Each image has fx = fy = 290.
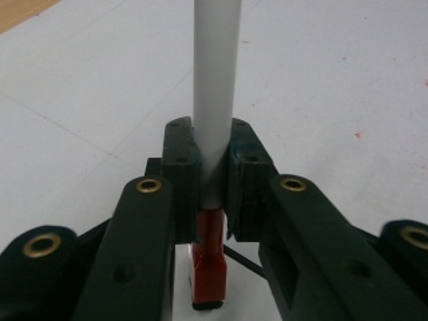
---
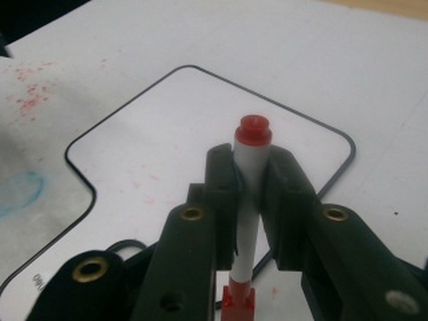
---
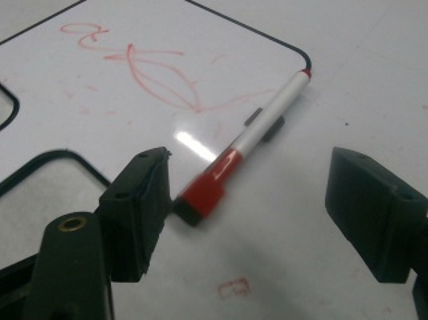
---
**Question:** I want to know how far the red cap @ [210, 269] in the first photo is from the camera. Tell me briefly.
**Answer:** Around 9.2 centimeters.

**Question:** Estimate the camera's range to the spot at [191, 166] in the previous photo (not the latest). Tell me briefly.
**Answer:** Close to 22.7 centimeters.

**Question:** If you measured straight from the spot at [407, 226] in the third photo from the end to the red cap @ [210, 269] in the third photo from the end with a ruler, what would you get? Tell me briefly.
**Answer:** Straight line: 5.4 centimeters.

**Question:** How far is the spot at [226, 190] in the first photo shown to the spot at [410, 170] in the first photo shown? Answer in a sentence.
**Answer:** They're about 12.2 centimeters apart.

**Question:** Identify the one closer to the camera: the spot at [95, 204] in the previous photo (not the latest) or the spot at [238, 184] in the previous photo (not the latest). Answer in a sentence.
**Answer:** That would be the spot at [238, 184] in the previous photo (not the latest).

